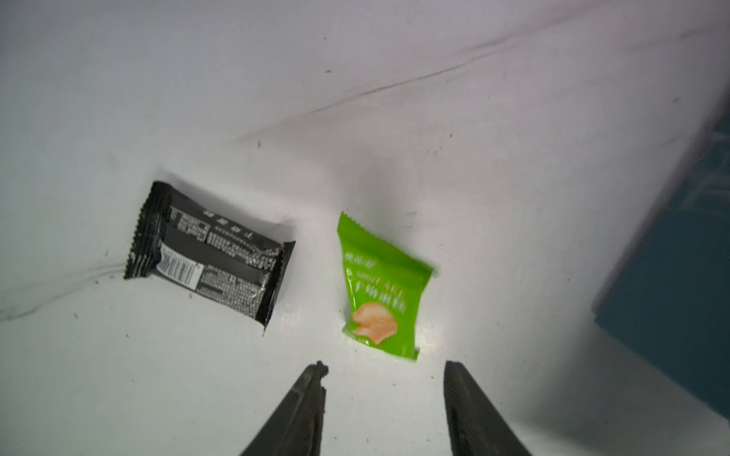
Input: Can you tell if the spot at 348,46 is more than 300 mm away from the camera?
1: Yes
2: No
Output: 2: No
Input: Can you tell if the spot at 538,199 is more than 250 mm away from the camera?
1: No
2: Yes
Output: 1: No
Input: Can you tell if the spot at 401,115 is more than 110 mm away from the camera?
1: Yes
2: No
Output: 1: Yes
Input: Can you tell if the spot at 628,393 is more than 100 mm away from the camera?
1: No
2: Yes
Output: 2: Yes
